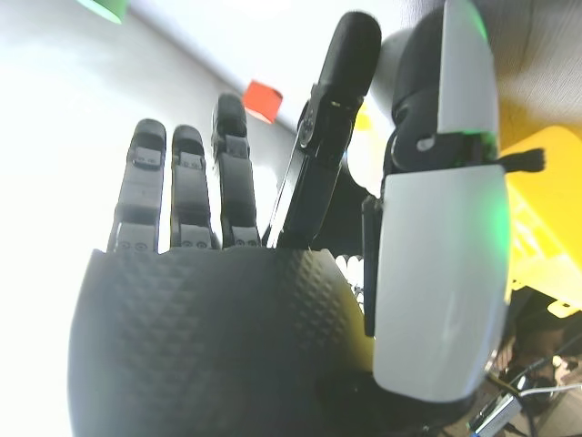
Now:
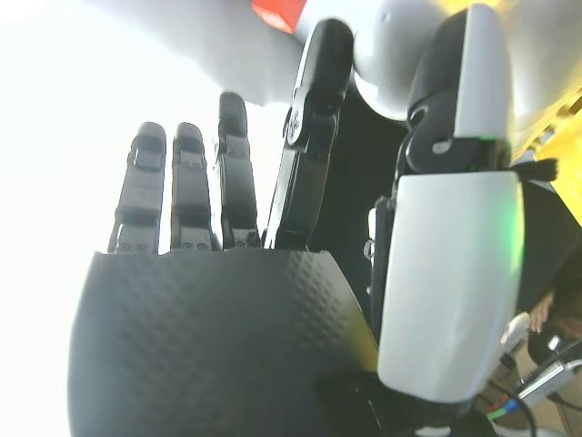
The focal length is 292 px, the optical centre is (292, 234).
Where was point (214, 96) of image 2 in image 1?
hidden
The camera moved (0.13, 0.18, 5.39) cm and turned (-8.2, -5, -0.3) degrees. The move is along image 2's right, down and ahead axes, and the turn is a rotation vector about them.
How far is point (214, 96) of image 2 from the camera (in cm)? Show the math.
Same point in image 1: hidden, so can't triangulate
Depth ≈ 35.8 cm
